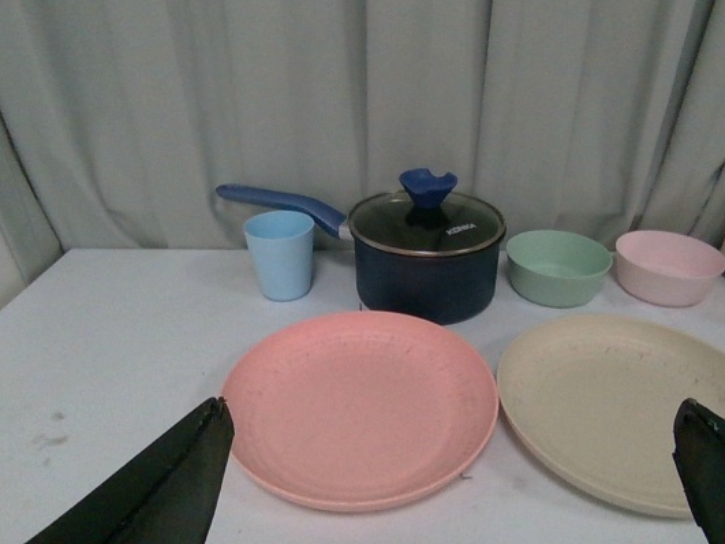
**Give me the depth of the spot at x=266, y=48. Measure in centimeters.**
about 57 centimeters

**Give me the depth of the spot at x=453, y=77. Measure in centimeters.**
about 58 centimeters

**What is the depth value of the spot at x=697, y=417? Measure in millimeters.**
about 89 millimeters

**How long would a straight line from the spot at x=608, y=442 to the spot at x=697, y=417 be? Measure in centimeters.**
about 37 centimeters

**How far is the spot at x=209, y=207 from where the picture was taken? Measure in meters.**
about 0.68 meters

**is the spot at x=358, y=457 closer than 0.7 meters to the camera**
yes

